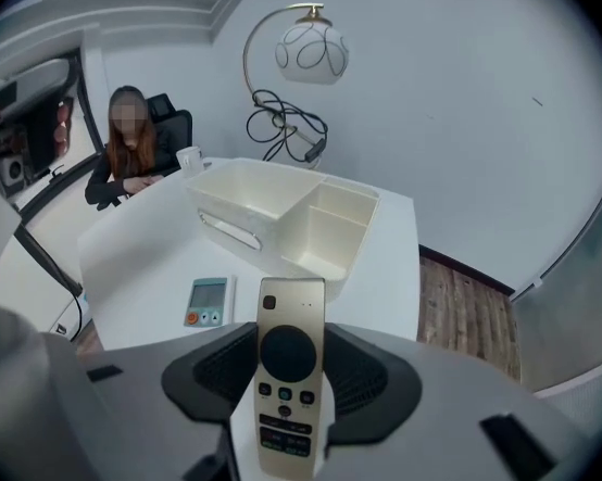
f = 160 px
Query: Identify whichever of point <286, 280> and point <138, 231> lies farther from the camera.
Result: Point <138, 231>
Query: Can you tell how far the gold remote control is from the camera, in centimeters? Roughly is fine.
Result: 9 cm
Query: At what distance from the camera does point <283, 230> appear, in centimeters? Roughly is fine.
Result: 16 cm
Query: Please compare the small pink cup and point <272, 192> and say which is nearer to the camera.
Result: No small pink cup in view, so I can't say.
